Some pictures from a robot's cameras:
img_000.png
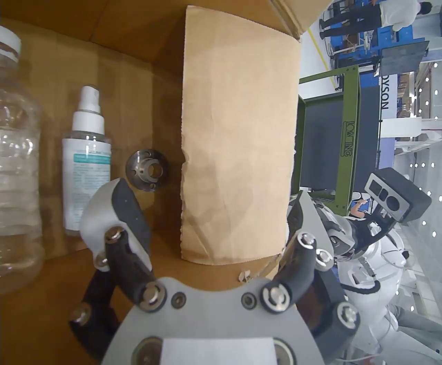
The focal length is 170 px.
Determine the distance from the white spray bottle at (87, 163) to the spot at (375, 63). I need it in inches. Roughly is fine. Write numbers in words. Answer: two hundred thirty-three inches
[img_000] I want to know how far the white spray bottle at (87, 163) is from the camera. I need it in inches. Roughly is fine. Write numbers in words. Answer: six inches
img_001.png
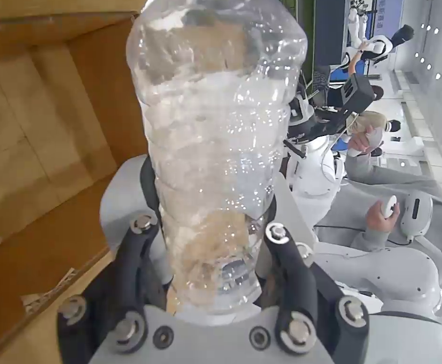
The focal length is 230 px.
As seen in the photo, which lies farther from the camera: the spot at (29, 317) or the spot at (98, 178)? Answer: the spot at (98, 178)
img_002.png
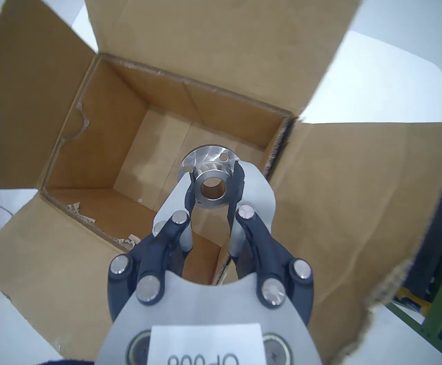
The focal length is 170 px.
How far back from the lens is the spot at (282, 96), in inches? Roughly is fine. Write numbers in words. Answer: seven inches
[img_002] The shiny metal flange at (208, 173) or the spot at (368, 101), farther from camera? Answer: the spot at (368, 101)
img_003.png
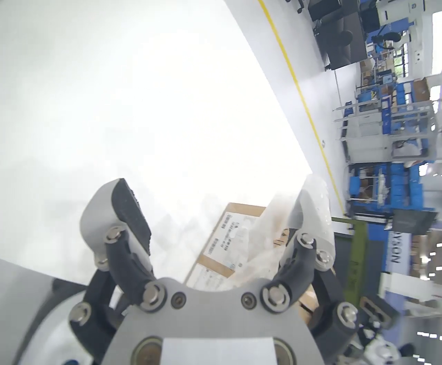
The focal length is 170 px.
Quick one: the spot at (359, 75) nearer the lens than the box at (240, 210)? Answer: nope
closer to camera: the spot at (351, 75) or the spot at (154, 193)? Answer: the spot at (154, 193)
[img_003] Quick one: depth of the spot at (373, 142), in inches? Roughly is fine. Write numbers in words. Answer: one hundred thirty-five inches
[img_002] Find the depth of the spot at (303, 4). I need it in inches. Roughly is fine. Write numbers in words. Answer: five inches
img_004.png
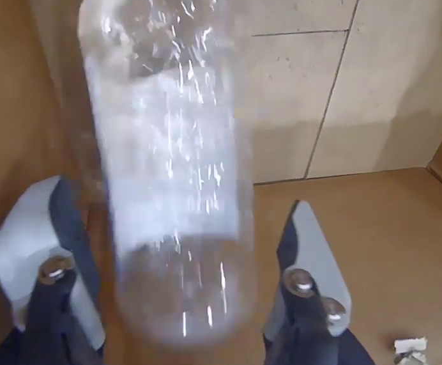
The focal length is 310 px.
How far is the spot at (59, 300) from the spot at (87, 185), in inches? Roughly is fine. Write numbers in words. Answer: six inches
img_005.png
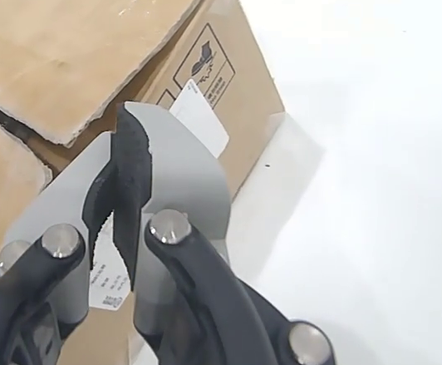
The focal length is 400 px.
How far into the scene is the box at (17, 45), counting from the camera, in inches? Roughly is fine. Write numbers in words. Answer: eight inches
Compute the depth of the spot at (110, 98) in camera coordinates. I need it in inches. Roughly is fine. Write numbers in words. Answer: six inches
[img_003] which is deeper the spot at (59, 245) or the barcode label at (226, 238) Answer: the barcode label at (226, 238)
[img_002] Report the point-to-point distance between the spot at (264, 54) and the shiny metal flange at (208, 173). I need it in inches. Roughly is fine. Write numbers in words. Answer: five inches
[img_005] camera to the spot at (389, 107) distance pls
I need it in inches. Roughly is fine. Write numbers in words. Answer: twelve inches
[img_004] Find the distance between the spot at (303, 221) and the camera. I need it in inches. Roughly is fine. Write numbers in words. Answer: five inches
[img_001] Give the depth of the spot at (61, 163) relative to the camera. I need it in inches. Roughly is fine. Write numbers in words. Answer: thirteen inches
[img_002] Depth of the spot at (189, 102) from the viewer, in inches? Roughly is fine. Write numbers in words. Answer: eleven inches
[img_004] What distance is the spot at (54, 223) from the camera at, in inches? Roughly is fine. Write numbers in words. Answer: four inches
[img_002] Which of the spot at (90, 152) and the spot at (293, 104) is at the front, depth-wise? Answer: the spot at (293, 104)
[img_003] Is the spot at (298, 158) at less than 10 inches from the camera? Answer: nope
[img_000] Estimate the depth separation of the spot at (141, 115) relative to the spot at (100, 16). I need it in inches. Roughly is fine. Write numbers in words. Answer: four inches
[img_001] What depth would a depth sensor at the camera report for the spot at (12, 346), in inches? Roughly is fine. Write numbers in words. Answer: seven inches
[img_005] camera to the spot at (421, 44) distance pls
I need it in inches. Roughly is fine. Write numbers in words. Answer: twelve inches
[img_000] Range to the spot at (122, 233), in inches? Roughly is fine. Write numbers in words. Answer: three inches
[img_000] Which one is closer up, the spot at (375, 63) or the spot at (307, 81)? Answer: the spot at (307, 81)
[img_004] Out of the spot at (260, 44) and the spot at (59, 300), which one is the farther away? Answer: the spot at (260, 44)
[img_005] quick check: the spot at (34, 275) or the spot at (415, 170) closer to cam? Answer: the spot at (34, 275)
